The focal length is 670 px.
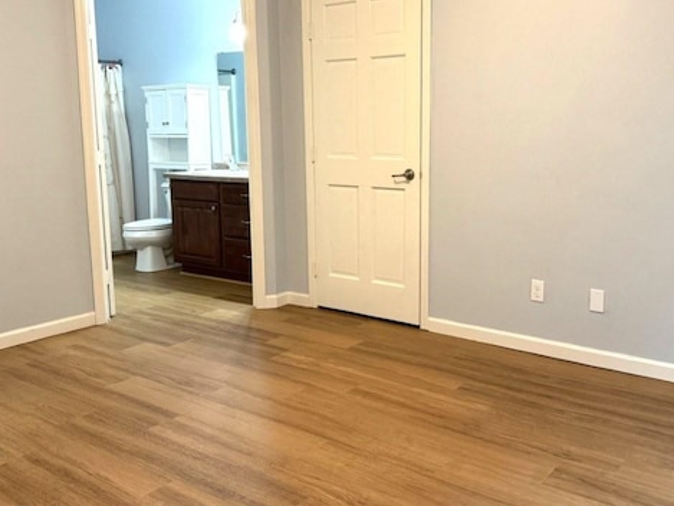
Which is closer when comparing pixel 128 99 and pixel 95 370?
pixel 95 370

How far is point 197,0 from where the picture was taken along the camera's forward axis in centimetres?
623

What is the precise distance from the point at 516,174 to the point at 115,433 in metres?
2.32

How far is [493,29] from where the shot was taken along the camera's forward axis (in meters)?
3.47

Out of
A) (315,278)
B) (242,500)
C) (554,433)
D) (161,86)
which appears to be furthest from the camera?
(161,86)

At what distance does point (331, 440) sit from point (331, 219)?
199 centimetres

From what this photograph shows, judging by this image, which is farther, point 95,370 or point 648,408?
point 95,370

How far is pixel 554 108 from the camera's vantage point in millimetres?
3345

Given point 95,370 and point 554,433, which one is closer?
point 554,433

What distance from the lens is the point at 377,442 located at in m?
2.66

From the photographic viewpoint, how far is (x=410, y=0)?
148 inches

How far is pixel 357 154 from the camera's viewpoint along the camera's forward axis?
420 centimetres

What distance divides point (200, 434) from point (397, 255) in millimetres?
1791

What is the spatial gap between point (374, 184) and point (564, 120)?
1.26 metres

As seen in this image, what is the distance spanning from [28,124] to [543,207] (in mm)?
2899

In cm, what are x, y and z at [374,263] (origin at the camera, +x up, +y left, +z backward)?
(-7, -24, -424)

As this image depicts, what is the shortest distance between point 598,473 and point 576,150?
5.35 ft

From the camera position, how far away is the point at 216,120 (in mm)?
6213

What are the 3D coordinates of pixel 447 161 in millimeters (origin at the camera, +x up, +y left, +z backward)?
(525, -637, -3788)

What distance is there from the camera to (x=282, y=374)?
339 centimetres

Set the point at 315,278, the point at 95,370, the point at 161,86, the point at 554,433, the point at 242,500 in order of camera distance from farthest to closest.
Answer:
the point at 161,86, the point at 315,278, the point at 95,370, the point at 554,433, the point at 242,500

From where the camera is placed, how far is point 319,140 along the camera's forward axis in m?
4.38

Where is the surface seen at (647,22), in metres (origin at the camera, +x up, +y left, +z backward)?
(1.07, -1.45, -3.00)
